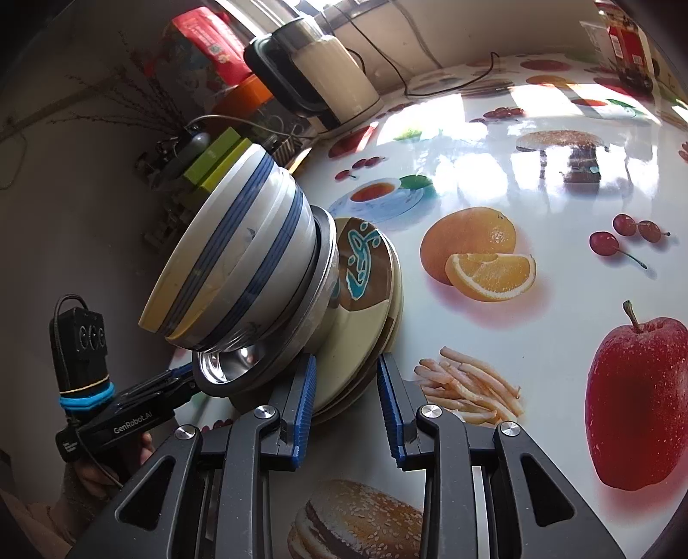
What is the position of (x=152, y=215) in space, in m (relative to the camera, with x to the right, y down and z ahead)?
(-0.767, -0.306, 0.823)

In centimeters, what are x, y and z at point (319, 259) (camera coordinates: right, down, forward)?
(-1.1, -1.5, 11.8)

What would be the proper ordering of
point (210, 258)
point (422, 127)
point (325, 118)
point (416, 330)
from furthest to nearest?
point (325, 118) → point (422, 127) → point (416, 330) → point (210, 258)

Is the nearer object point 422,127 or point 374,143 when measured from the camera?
point 422,127

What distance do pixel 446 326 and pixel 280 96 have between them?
393 millimetres

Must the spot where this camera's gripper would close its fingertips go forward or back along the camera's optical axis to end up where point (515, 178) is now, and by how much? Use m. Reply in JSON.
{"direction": "forward", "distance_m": 0.023}

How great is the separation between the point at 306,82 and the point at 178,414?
520mm

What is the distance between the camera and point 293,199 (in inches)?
4.16

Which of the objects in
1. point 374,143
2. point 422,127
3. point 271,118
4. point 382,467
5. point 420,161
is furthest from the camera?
point 271,118

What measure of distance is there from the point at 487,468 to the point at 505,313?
81mm

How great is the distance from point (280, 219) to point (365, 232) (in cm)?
6.1

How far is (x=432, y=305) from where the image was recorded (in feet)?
0.480

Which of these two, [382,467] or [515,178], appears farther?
[515,178]

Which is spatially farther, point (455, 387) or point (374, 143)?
point (374, 143)

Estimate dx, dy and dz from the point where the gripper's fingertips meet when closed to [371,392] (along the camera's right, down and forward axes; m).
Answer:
(0.014, 0.019, 0.010)

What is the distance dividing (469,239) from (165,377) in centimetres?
28.1

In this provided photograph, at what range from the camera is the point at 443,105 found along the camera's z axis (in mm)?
273

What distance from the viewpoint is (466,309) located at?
0.132 m

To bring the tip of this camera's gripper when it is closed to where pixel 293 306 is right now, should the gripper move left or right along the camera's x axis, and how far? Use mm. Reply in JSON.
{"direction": "left", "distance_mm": 23}

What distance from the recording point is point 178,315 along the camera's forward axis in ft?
0.280

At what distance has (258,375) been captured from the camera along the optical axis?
0.112 m

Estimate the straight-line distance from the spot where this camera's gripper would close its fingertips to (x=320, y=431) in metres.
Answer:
0.051

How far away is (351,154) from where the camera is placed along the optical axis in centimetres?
32.8

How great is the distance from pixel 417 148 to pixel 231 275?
0.246m

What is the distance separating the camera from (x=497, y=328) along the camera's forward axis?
116 mm

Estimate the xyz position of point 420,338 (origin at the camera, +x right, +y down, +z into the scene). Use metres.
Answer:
(0.042, 0.025, 0.140)

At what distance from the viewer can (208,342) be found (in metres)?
0.100
